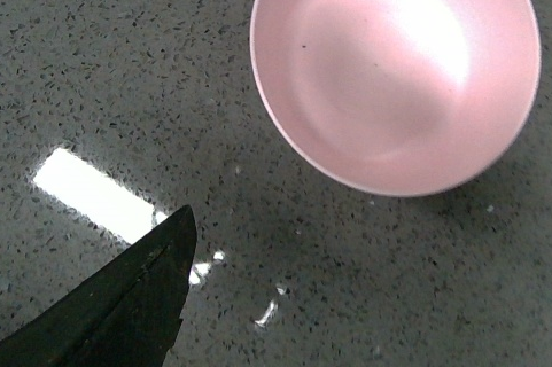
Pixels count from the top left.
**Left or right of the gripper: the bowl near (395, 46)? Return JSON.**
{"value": "right"}

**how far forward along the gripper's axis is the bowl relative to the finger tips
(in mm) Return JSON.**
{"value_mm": 140}

